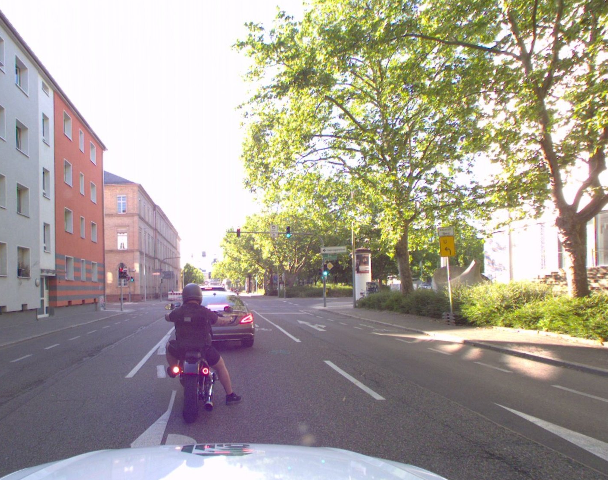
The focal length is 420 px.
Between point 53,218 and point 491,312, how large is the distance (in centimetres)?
1987

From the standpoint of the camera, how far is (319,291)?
53280 millimetres

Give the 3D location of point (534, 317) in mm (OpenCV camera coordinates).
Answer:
(6145, 2207, 13230)

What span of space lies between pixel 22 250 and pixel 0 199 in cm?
278

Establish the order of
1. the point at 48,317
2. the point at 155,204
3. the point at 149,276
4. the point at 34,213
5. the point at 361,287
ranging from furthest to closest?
the point at 155,204, the point at 149,276, the point at 361,287, the point at 48,317, the point at 34,213

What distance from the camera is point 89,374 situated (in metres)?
6.79

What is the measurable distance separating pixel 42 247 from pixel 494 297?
62.2ft

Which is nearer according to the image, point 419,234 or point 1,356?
point 1,356

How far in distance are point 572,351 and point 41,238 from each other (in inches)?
795

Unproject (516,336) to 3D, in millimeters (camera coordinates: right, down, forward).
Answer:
(5380, 2588, 12374)

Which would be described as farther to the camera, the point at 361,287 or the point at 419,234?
the point at 361,287

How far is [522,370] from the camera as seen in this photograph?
8.46 m

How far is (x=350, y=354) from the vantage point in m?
9.58

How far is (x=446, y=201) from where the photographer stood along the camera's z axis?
85.0 ft

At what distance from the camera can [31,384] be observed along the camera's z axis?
19.9 feet

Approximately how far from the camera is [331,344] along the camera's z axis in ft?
36.3

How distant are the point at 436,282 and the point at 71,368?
51.5ft

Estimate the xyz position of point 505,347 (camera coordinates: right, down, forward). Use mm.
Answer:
(4565, 2557, 11001)

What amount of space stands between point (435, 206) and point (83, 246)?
802 inches

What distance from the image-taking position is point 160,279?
60.2 meters

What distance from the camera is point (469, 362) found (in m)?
9.13

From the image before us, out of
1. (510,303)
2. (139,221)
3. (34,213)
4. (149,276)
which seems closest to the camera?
(510,303)

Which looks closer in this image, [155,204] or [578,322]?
[578,322]
